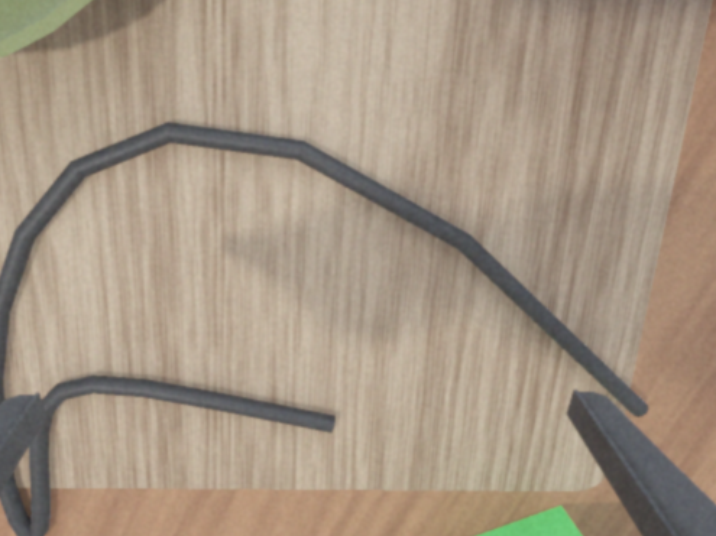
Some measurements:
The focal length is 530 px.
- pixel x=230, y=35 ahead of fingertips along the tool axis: 8.8 centimetres
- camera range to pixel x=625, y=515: 19.5 centimetres
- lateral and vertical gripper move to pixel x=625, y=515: right: 11.7 centimetres, down: 10.6 centimetres
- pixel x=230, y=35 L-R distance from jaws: left: 2.1 centimetres
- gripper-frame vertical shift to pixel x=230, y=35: up: 5.5 centimetres
